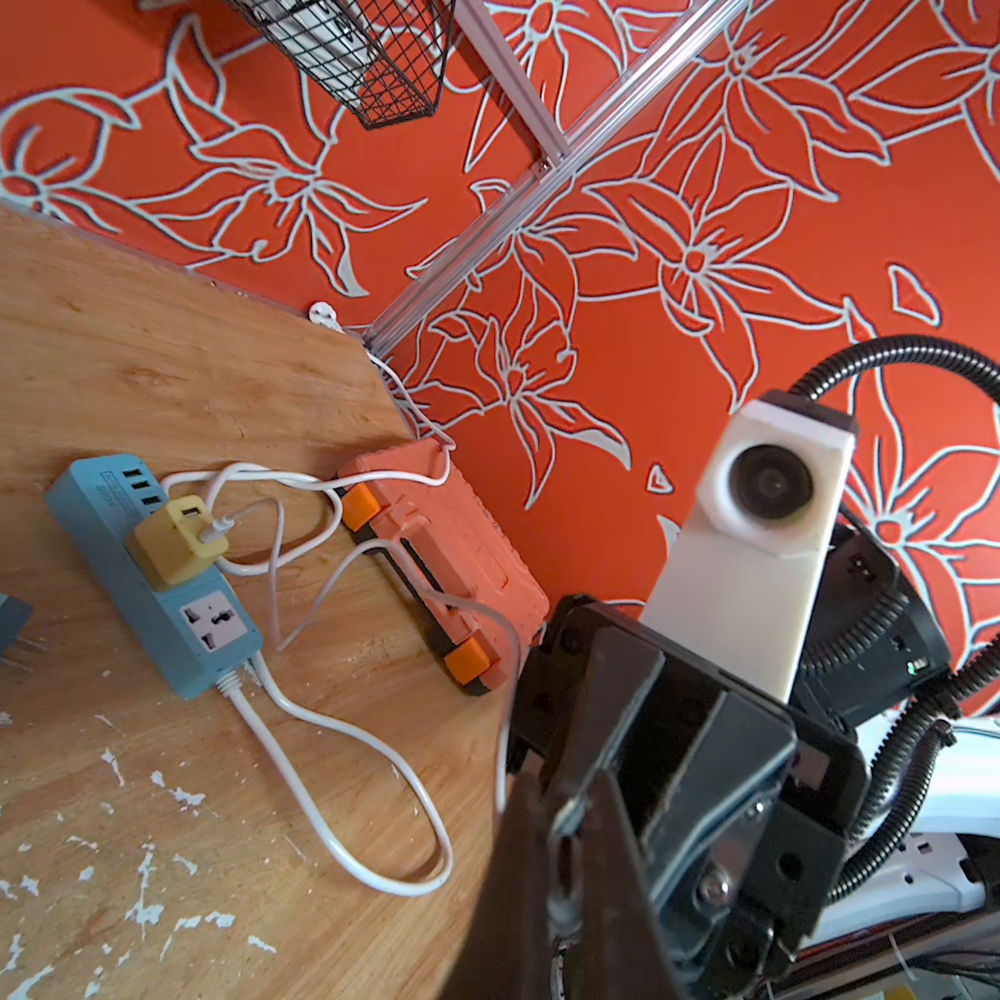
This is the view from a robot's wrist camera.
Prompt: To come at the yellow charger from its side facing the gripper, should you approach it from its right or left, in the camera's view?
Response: right

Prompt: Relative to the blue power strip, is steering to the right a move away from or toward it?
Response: away from

